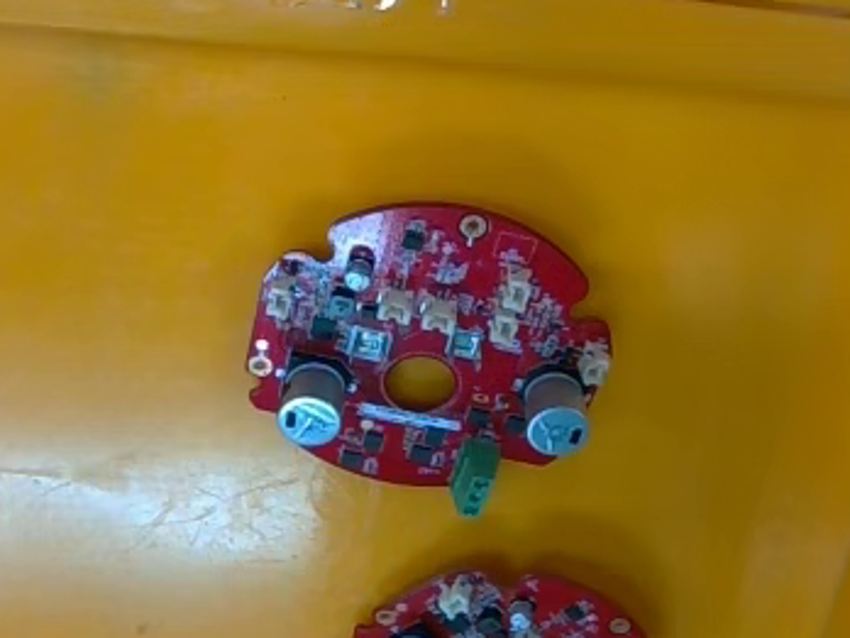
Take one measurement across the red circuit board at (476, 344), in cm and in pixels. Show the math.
Physical span ≈ 9.3 cm
Opposite edges: (250, 344), (609, 344)
Span in pixels = 609 − 250 = 359 px
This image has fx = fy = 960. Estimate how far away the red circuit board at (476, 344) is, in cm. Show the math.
Depth = focal length × physical span / span in pixels = 960 × 9.3 / 359 = 24.9 cm
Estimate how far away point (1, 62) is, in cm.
22.5
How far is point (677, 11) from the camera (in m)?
0.166
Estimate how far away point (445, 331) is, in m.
0.242
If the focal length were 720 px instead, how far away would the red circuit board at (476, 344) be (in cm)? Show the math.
Depth = focal length × physical span / span in pixels = 720 × 9.3 / 359 = 18.7 cm
